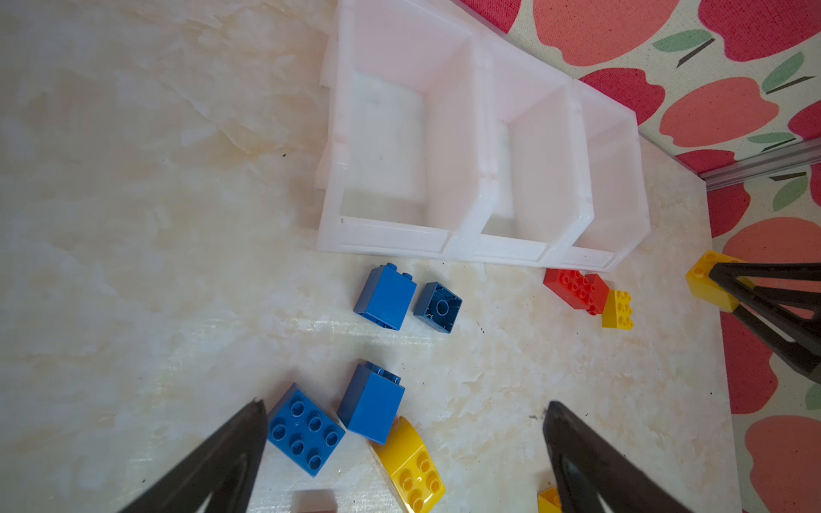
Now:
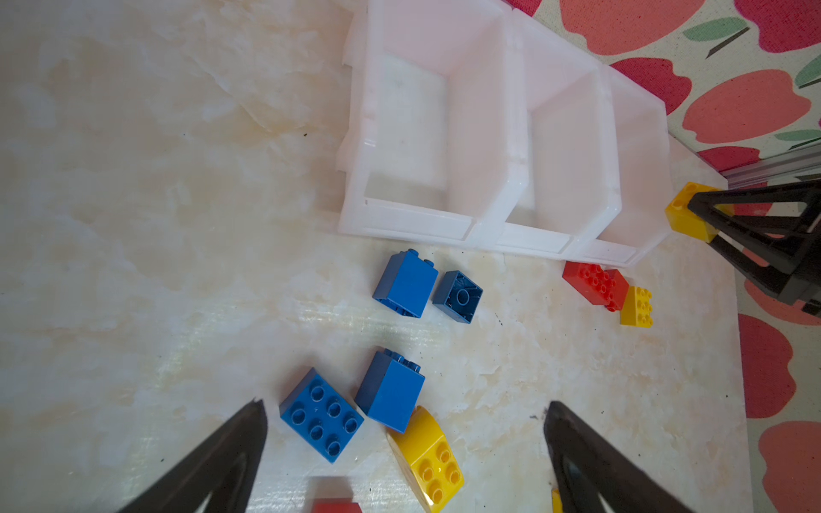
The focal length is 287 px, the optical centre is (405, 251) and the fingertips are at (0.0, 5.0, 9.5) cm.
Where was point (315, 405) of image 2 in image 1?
[296, 420]
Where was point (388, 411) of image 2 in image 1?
[368, 424]
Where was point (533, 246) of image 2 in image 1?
[510, 256]
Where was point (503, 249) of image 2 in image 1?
[481, 259]
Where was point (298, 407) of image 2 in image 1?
[279, 423]
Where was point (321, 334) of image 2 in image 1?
[302, 350]
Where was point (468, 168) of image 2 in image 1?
[444, 182]
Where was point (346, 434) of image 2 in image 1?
[327, 448]
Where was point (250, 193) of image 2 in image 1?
[229, 214]
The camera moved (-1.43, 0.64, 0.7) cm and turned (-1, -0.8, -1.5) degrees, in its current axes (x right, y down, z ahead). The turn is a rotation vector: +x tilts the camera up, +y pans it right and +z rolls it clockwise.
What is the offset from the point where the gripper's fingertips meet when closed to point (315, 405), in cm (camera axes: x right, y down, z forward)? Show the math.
In image 1: (296, 420)
Lens distortion: small
With the camera's turn undone = (296, 420) rotated by (1, 0.8, 1.5) degrees = (297, 410)
Parallax in x = 297 - 315 = -18 px
Pixels from centre = 297 - 405 = -108 px
Depth = (focal length * move right - pixels from centre * move ahead) / parallax = (287 * (-1.43) - (-108) * 0.7) / (-18) = (-410.41 - (-75.6)) / (-18) = -334.81 / (-18) = 18.6 cm
Right of the camera ~ -5.8 cm
Down from the camera ~ 9.3 cm
From the fingertips = (right, down, depth) - fingertips = (-5.8, 9.3, 18.6) - (0.0, 5.0, 9.5) = (-5.8, 4.3, 9.1) cm
Between the fingers? no
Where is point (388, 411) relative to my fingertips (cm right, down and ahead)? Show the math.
In image 1: (368, 424)
Lens distortion: small
With the camera's turn undone = (368, 424) rotated by (1, 0.8, 1.5) degrees = (368, 416)
Parallax in x = 368 - 388 = -20 px
Pixels from centre = 368 - 405 = -37 px
Depth = (focal length * move right - pixels from centre * move ahead) / parallax = (287 * (-1.43) - (-37) * 0.7) / (-20) = (-410.41 - (-25.9)) / (-20) = -384.51 / (-20) = 19.2 cm
Right of the camera ~ -1.1 cm
Down from the camera ~ 10.0 cm
From the fingertips = (right, down, depth) - fingertips = (-1.1, 10.0, 19.2) - (0.0, 5.0, 9.5) = (-1.1, 5.0, 9.7) cm
Between the fingers? no
